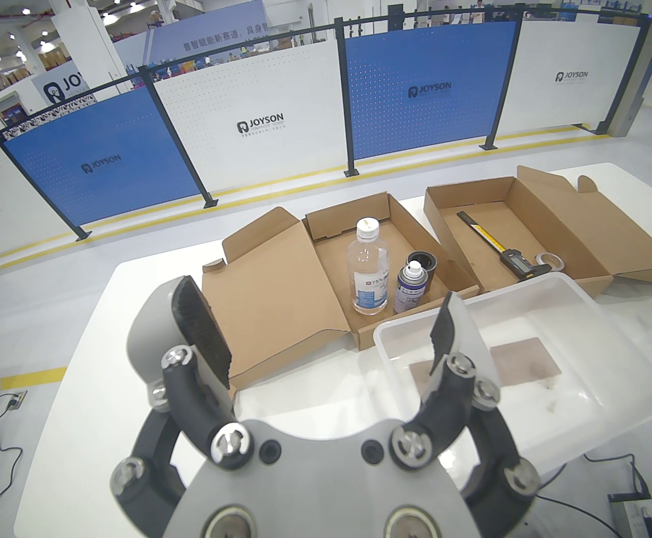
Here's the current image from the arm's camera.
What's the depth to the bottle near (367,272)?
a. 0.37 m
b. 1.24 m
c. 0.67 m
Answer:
a. 0.37 m
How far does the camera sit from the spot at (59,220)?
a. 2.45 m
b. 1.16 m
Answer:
a. 2.45 m
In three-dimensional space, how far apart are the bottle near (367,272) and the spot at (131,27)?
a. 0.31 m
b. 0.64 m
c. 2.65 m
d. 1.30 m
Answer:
c. 2.65 m
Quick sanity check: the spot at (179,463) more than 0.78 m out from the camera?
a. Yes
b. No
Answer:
b. No
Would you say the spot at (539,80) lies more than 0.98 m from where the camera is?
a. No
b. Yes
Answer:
b. Yes
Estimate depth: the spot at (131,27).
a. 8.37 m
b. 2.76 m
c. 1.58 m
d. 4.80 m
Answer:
c. 1.58 m
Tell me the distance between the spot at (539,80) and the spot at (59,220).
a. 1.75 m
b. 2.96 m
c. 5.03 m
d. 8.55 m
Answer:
c. 5.03 m
